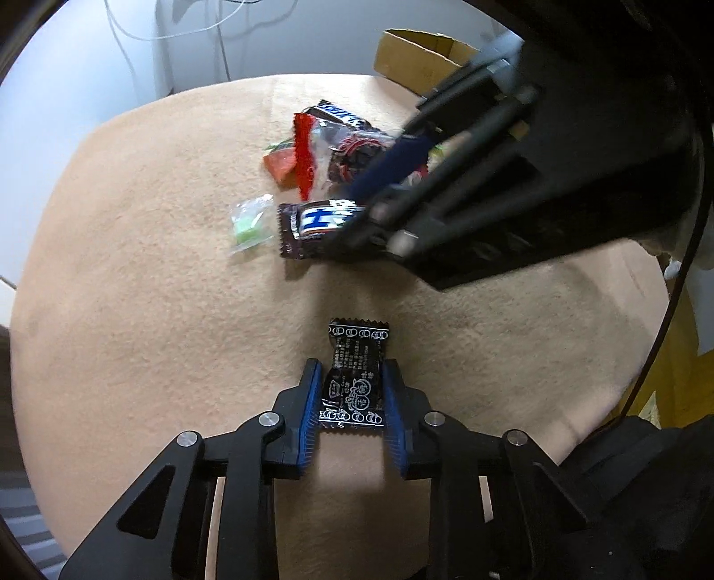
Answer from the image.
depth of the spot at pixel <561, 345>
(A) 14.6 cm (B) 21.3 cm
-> (A)
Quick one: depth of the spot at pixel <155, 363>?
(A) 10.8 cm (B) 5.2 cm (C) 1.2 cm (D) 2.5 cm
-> (A)
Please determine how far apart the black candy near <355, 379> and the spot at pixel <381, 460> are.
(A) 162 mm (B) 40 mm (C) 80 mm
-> (B)
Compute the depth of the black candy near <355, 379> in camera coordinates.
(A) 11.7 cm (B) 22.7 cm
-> (A)
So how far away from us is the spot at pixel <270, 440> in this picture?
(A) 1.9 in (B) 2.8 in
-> (B)
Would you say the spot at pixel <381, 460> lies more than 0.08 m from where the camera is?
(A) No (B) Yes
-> (B)
